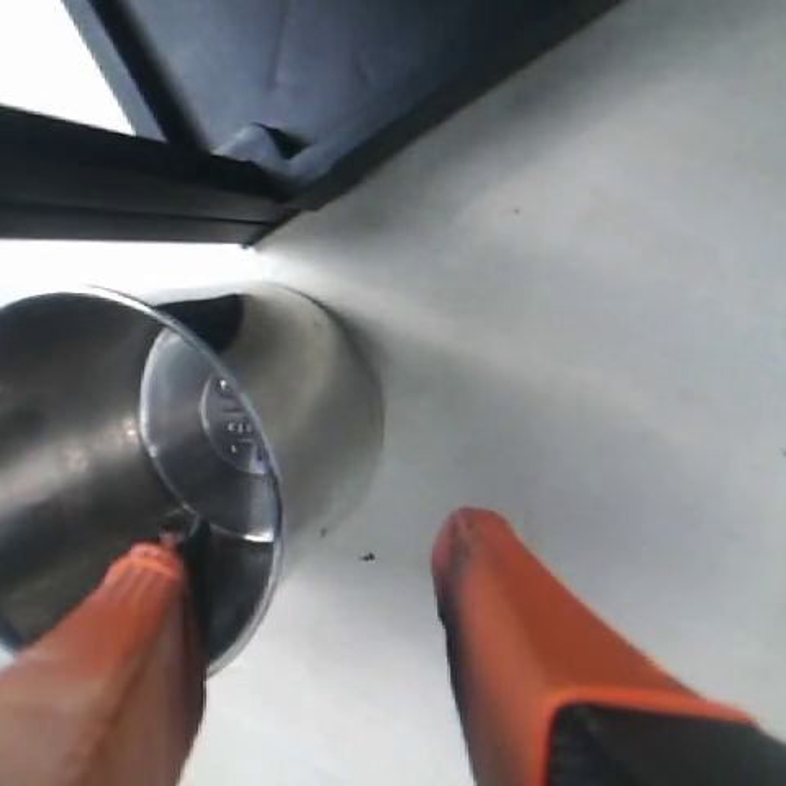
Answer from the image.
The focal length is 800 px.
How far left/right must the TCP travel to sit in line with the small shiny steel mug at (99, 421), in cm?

6.0 left

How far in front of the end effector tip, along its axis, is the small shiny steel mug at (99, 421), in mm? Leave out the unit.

87

